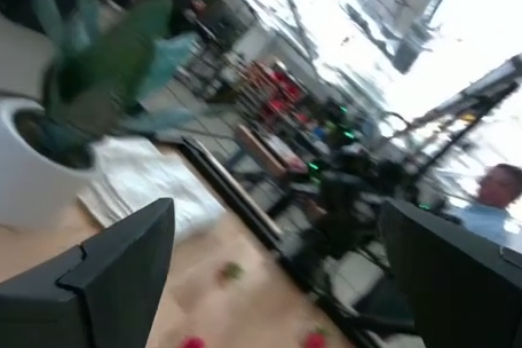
Q1. Estimate how far the potted plant at pixel [29, 166] sits to the left or right of the gripper tips.
A1. 18.8 centimetres to the left

Q2. How far must you still advance to be level with the potted plant at pixel [29, 166]?
A2. 17.5 centimetres

